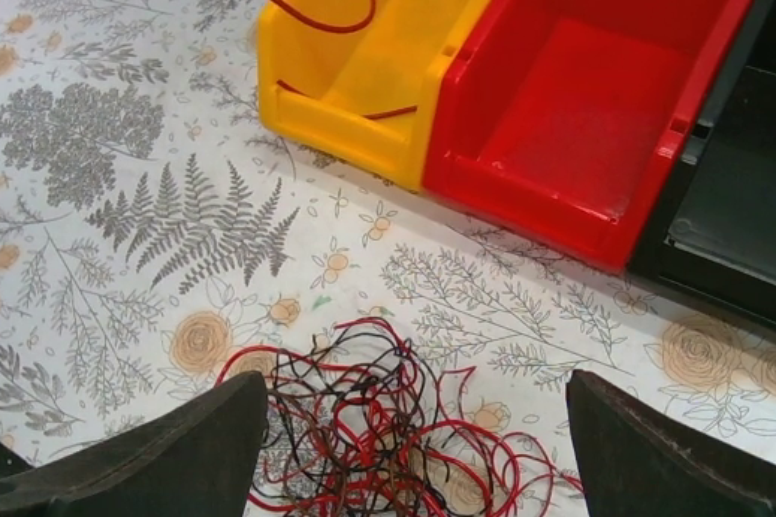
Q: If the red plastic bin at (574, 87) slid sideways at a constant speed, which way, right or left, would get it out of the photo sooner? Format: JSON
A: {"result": "right"}
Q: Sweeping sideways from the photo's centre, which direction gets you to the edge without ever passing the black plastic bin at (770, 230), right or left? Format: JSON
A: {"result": "left"}
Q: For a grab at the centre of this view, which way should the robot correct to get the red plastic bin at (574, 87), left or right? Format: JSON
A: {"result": "right"}
